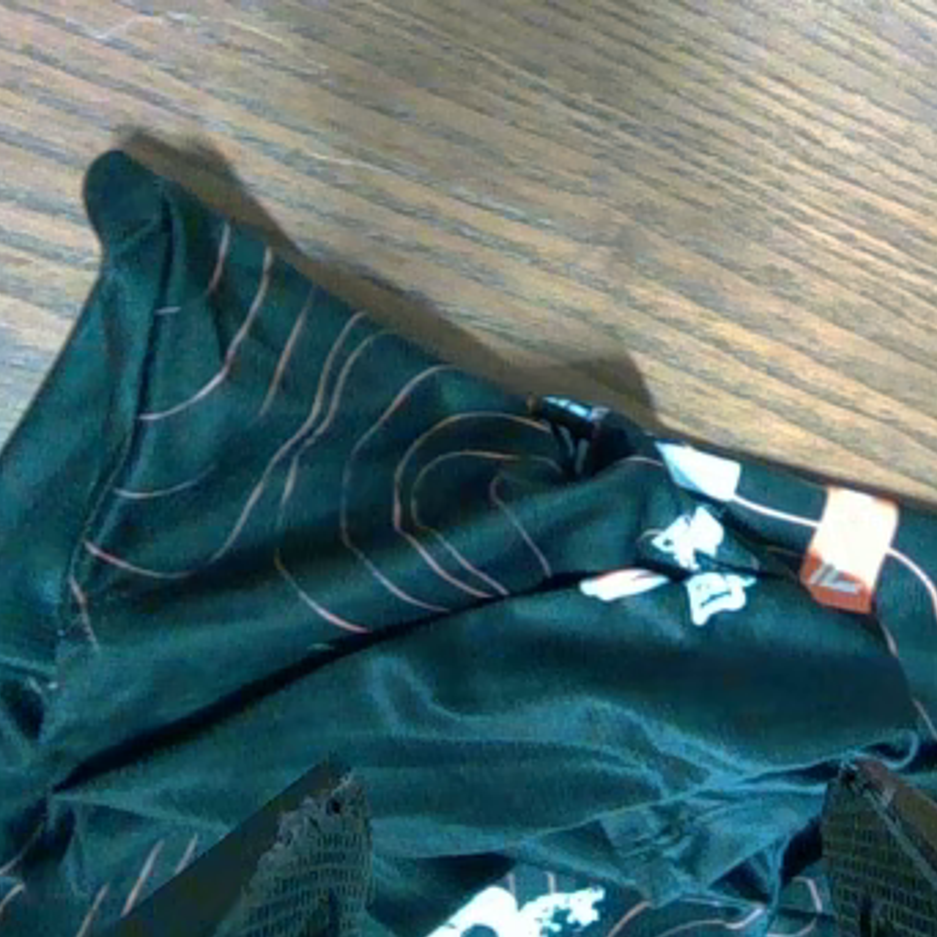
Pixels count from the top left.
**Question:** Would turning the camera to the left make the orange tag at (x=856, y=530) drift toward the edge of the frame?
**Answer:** Yes

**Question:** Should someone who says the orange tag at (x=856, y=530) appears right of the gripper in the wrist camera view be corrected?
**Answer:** No

